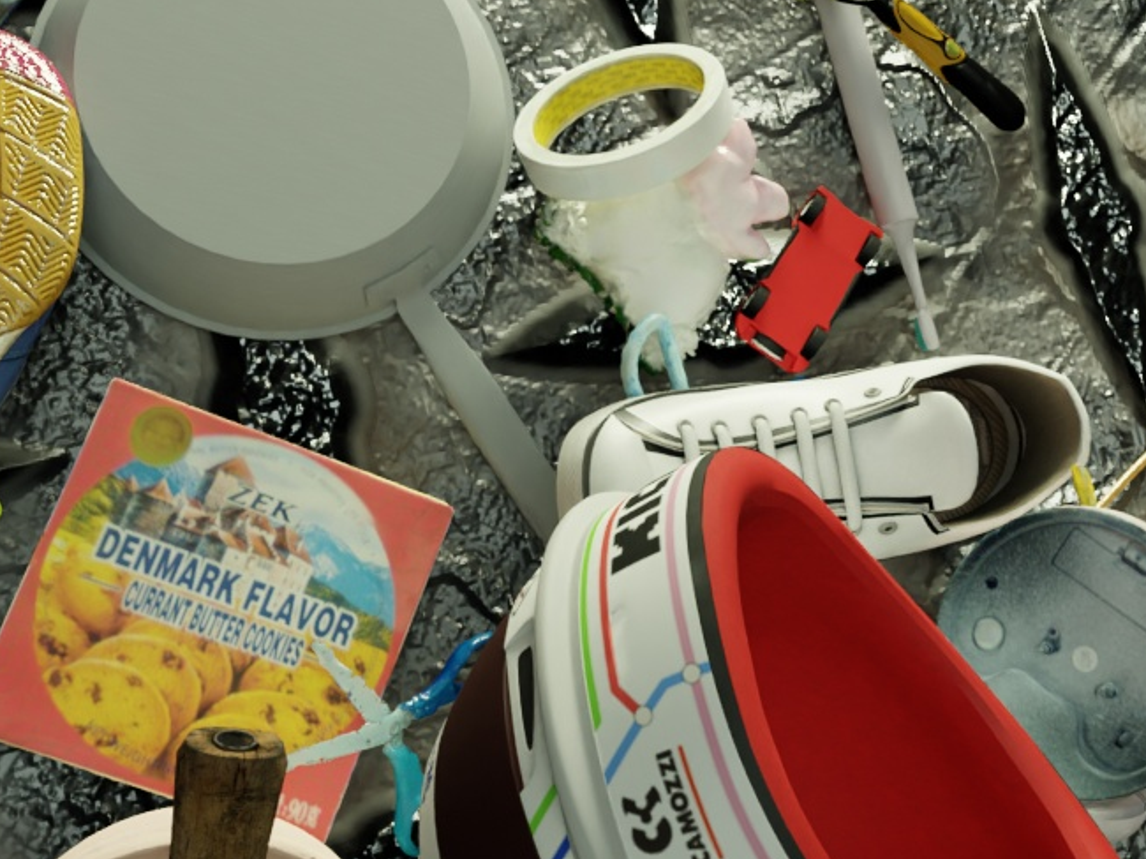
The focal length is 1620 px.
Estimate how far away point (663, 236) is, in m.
0.691
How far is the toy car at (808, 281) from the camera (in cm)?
73.3
